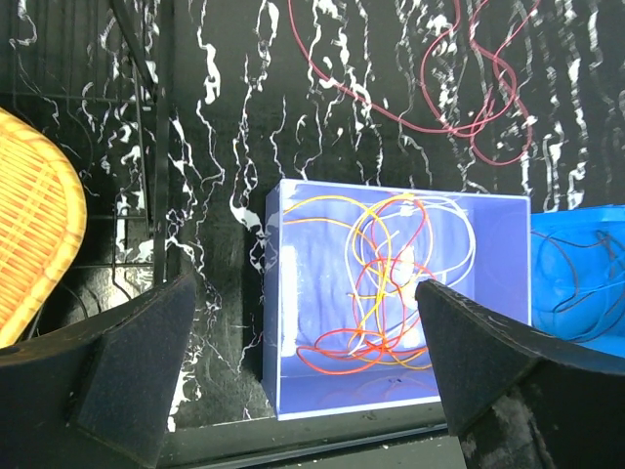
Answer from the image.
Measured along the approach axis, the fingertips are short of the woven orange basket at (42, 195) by 89 mm.
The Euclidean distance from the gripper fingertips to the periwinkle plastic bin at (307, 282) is 193 mm.
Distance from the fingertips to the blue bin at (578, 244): 424 mm.
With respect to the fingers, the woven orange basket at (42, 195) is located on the left.
